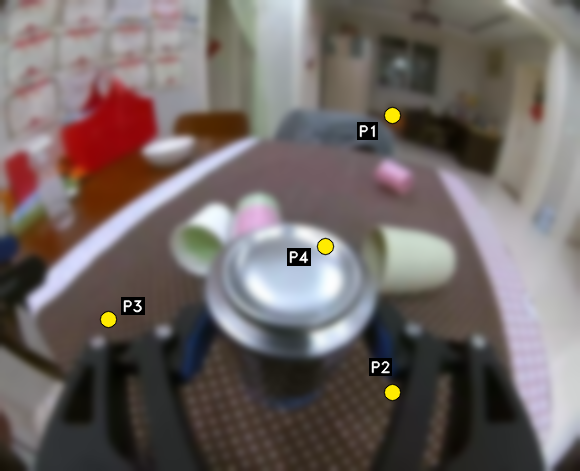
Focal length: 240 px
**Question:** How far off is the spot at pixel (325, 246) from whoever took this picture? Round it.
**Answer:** about 0.09 meters

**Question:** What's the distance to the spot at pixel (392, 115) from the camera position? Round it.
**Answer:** about 4.01 meters

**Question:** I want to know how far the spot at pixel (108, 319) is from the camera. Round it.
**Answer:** about 0.21 meters

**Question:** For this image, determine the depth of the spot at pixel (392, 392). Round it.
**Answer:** about 0.17 meters

